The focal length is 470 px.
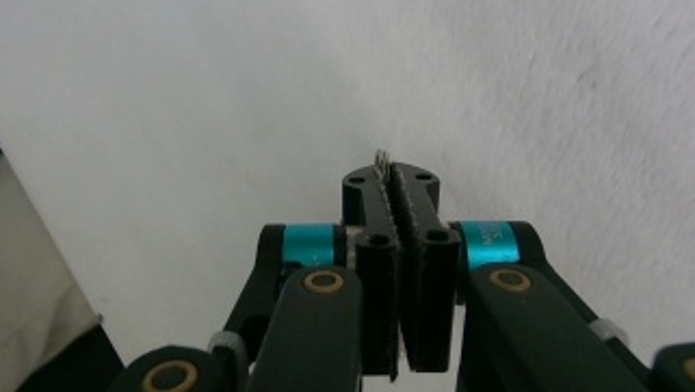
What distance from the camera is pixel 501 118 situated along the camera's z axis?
13.8cm

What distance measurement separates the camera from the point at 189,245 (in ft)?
0.52

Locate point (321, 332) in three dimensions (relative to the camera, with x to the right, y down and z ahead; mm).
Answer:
(-3, 18, 62)

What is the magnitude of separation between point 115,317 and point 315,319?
0.418 feet

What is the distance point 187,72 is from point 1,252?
1.020ft

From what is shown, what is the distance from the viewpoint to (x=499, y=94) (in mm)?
138

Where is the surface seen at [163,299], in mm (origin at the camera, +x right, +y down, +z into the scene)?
(-63, 35, 159)

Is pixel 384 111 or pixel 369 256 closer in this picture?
pixel 369 256

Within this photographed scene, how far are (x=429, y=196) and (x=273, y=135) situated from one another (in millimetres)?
67

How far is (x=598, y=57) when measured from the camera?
0.435ft

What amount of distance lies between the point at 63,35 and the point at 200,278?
101mm

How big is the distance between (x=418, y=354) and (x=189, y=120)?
11.1 centimetres

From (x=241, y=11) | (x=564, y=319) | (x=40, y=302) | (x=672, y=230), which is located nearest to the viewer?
(x=564, y=319)

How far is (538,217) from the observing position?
136mm

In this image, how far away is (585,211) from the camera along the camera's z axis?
0.13 meters

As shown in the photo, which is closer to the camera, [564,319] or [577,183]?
[564,319]

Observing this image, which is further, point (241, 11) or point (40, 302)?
point (40, 302)

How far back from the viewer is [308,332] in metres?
0.06

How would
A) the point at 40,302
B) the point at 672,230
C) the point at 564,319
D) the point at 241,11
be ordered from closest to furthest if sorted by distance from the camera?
the point at 564,319 → the point at 672,230 → the point at 241,11 → the point at 40,302

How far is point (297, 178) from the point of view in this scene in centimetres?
15.0

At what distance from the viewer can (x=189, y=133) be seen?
15.7 cm

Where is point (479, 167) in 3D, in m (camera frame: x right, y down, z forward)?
(0.039, -0.008, 0.139)
